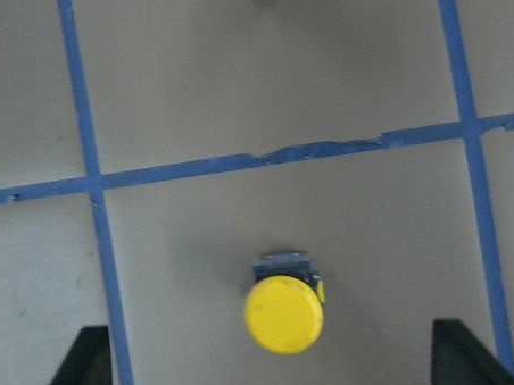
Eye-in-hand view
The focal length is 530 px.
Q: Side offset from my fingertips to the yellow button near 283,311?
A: right by 14 mm
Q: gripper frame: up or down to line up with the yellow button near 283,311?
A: down
